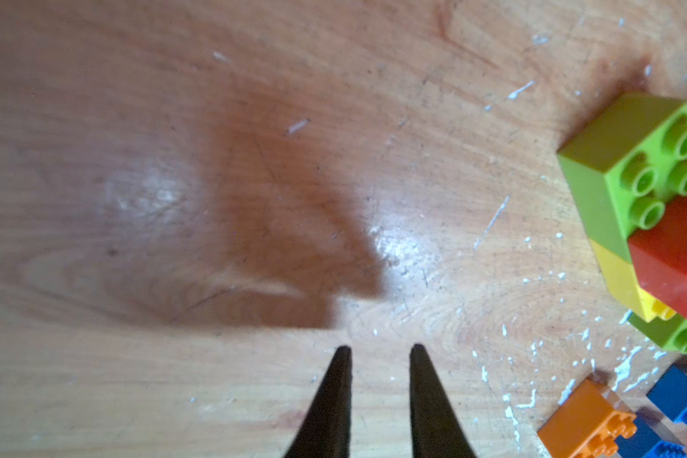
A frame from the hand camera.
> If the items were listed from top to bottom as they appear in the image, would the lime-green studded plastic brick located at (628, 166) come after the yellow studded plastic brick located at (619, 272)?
no
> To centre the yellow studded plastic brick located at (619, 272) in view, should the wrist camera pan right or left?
right
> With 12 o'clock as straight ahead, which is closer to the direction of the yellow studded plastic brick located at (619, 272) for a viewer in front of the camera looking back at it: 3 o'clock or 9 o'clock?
9 o'clock
